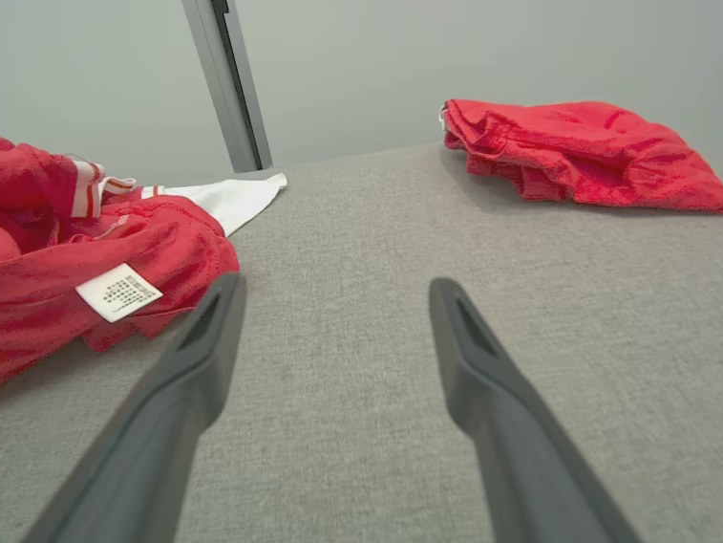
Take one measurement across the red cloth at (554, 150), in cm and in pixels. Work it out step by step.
True span ≈ 17.3 cm
Endpoints: (446, 144), (703, 160)
Span in the image = √((703 - 446)² + (160 - 144)²) = 257 px
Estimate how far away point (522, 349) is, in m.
0.209
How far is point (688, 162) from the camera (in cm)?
28.3
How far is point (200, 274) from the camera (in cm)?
24.1
